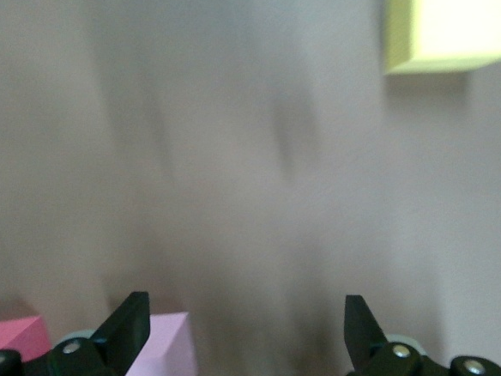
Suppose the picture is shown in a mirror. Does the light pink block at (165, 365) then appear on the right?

Yes

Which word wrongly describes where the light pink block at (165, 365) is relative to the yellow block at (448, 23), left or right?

Right

